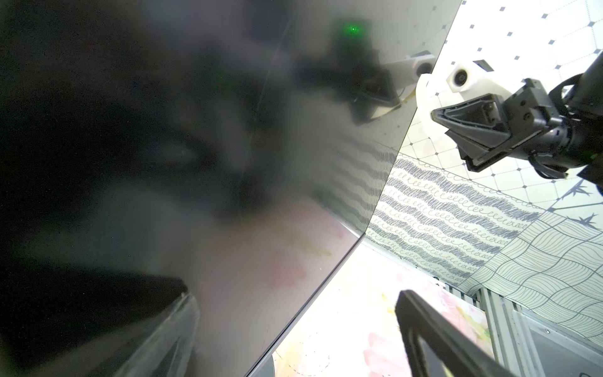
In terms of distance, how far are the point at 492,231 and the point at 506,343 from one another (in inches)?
9.14

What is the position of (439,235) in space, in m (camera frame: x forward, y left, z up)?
(0.582, -0.390, -0.133)

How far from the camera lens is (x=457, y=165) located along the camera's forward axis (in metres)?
0.49

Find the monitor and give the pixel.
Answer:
(163, 163)

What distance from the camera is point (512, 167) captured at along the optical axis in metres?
0.44

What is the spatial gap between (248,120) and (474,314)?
716 mm

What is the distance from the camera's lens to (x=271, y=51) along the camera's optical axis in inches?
2.89

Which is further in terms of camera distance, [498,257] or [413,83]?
[498,257]

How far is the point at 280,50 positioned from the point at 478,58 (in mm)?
496

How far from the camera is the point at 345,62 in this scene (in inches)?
4.38

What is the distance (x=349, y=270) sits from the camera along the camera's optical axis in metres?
0.54

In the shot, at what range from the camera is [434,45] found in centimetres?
22.4

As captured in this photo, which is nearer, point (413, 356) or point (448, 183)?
point (413, 356)

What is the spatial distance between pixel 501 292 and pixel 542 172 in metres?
0.49

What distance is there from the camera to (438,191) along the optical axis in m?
0.53

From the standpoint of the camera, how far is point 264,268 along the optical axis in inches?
5.70

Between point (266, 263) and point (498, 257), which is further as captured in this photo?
point (498, 257)

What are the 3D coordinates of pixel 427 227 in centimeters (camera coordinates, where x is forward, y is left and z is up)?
(58.8, -36.2, -11.5)
